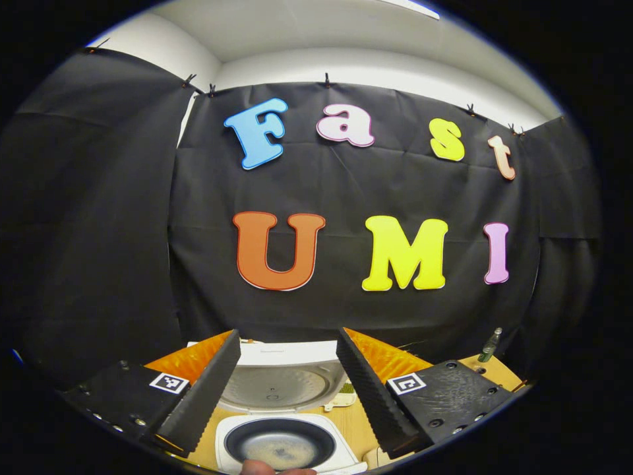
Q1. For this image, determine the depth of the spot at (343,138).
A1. 68.6 cm

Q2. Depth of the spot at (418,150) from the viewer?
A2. 68.1 cm

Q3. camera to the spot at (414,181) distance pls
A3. 69.0 cm

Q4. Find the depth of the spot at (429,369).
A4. 6.8 cm

